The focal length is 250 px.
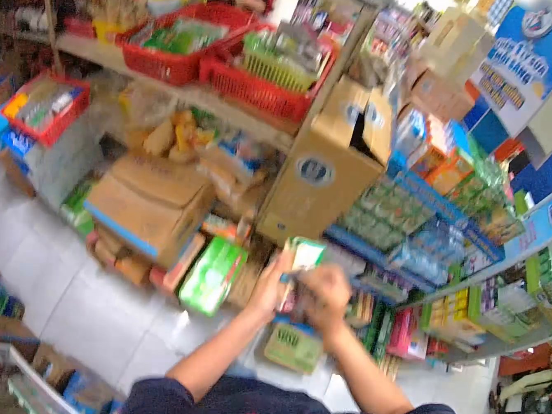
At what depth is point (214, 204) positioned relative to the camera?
912mm

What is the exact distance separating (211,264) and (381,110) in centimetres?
71.2

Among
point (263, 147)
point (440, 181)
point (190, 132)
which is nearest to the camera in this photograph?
point (440, 181)

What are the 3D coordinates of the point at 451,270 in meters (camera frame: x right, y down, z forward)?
(0.771, 0.270, 0.887)

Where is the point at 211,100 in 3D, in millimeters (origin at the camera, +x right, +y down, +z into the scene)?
(-165, -280, 607)

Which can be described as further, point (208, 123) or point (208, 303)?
point (208, 123)

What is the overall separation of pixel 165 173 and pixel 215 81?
37.1 cm

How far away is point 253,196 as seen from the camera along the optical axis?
878 mm

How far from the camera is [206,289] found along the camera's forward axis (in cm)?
83.1

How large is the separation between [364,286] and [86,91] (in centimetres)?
132.0

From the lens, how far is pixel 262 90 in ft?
2.001

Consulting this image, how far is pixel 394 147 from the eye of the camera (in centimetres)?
50.7

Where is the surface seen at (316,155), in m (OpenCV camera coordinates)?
(0.081, -0.103, 0.501)

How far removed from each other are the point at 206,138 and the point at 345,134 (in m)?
0.604

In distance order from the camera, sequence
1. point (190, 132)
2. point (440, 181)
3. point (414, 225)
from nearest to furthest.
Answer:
point (440, 181) < point (414, 225) < point (190, 132)

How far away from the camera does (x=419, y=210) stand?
540 millimetres

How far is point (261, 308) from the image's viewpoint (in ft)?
1.144

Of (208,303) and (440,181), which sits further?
(208,303)

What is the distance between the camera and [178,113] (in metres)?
0.942

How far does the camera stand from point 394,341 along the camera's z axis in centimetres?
98.9

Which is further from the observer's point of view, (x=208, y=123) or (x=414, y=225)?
(x=208, y=123)

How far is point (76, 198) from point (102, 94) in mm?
503

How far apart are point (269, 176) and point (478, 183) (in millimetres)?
618
